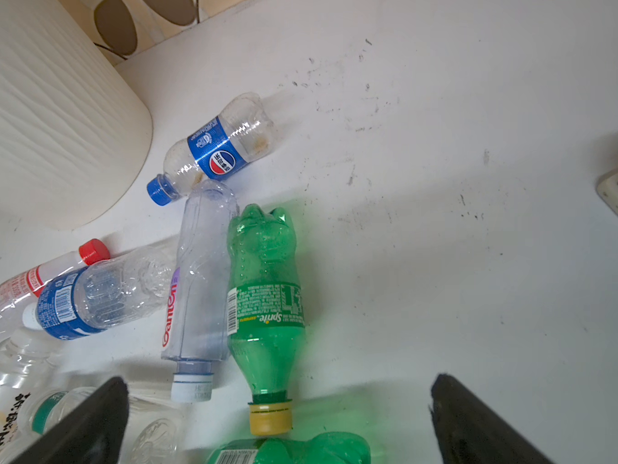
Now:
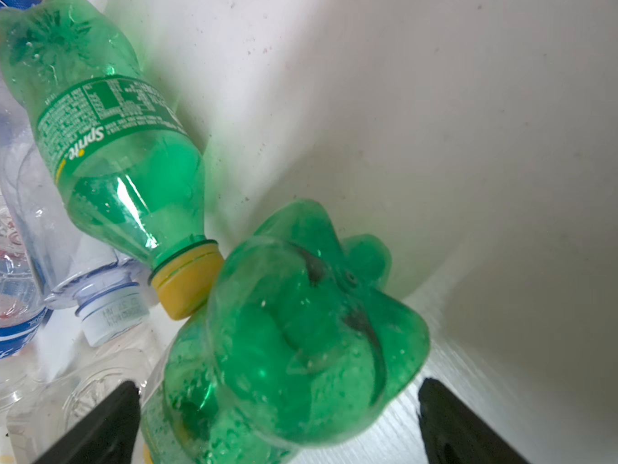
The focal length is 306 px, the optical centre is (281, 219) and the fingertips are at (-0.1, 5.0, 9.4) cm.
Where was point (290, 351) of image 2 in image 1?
out of view
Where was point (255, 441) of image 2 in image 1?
out of view
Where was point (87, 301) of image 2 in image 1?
[185, 372]
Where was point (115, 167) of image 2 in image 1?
[274, 338]
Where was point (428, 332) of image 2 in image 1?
out of view
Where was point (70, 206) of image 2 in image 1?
[238, 338]
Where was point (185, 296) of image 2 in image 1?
[267, 428]
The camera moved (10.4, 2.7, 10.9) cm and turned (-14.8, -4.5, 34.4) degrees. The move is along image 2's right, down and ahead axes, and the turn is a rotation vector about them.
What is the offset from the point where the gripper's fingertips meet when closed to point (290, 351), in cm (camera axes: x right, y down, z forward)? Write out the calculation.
Match in image 1: out of view, so can't triangulate
Depth ≈ 7.6 cm
Right of the camera ≈ 0.2 cm
Down from the camera ≈ 3.1 cm
Offset = (right, down, depth) - fingertips = (0.2, 3.1, 7.6) - (-0.1, 5.0, 9.4) = (0.3, -1.9, -1.8) cm
Is that point where the fingertips would close? no
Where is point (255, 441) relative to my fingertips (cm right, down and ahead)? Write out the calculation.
Match in image 1: out of view, so can't triangulate
Depth ≈ 9.5 cm
Right of the camera ≈ -0.8 cm
Down from the camera ≈ 6.5 cm
Offset = (right, down, depth) - fingertips = (-0.8, 6.5, 9.5) - (-0.1, 5.0, 9.4) = (-0.7, 1.5, 0.1) cm
Is that point where the fingertips would close? maybe
